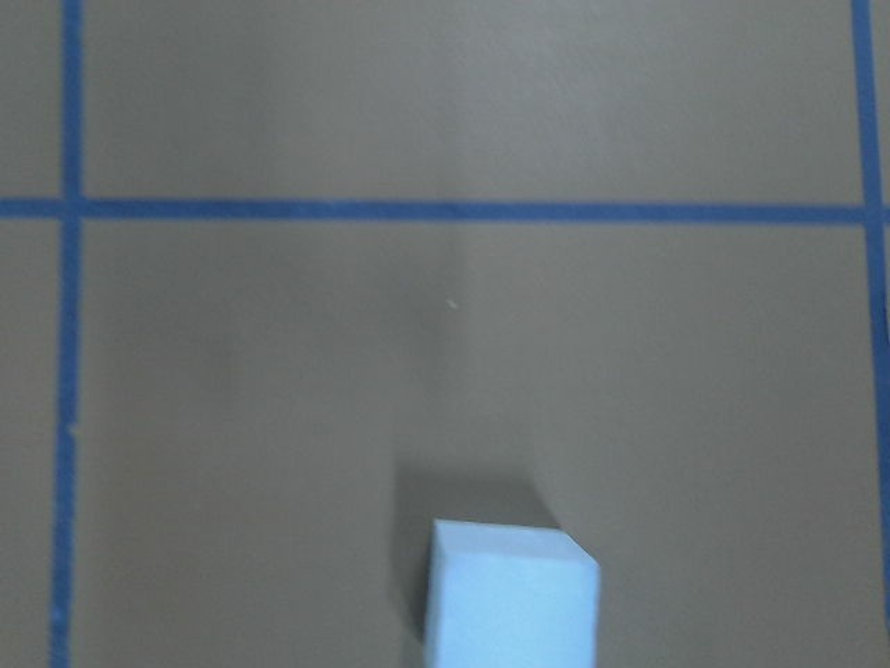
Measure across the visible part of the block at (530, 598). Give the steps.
Real size ≈ 6.6 cm
Edge pixels: (430, 593), (597, 603)
Apparent size = √((597 - 430)² + (603 - 593)²) = 167 px
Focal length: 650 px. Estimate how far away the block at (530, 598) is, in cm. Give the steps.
Distance from the camera = focal length · real size / apparent size = 650 · 6.6 / 167 = 25.7 cm
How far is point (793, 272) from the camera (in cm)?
32.1
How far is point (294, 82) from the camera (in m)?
0.316
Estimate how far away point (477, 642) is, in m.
0.248
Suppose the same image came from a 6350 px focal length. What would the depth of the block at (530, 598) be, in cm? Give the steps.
Distance from the camera = focal length · real size / apparent size = 6350 · 6.6 / 167 = 251.0 cm
